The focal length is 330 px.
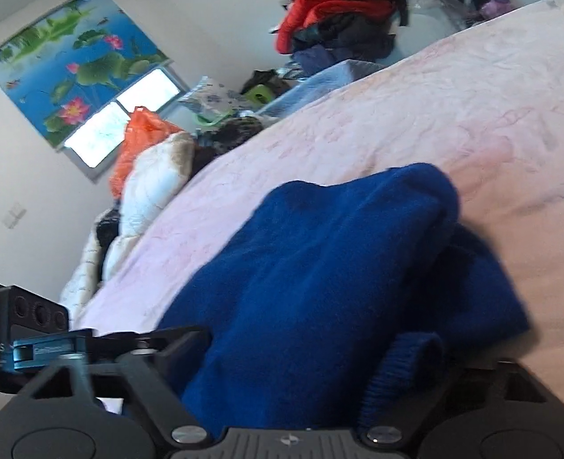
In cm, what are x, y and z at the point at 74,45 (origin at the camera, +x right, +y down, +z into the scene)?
(-165.6, -151.9, 200.7)

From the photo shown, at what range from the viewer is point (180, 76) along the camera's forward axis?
2586 millimetres

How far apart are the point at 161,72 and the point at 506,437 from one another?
3018mm

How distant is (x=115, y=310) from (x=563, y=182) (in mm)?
622

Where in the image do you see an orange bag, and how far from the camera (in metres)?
(136, 148), 1.168 metres

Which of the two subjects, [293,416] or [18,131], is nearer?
[293,416]

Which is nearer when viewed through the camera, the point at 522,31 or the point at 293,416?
the point at 293,416

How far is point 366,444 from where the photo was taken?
0.053 metres

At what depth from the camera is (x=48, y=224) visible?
6.223ft

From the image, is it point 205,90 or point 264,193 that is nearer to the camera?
point 264,193

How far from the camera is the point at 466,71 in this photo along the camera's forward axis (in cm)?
29.3

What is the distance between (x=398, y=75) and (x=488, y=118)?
26.3 cm

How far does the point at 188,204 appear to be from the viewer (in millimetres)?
691

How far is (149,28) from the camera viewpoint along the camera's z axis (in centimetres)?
241.0

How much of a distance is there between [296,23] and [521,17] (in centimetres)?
150.5

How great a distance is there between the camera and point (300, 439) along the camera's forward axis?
54 millimetres

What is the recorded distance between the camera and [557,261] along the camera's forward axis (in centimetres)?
10.3

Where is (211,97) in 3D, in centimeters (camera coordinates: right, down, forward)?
(-52.6, -99.4, 234.6)
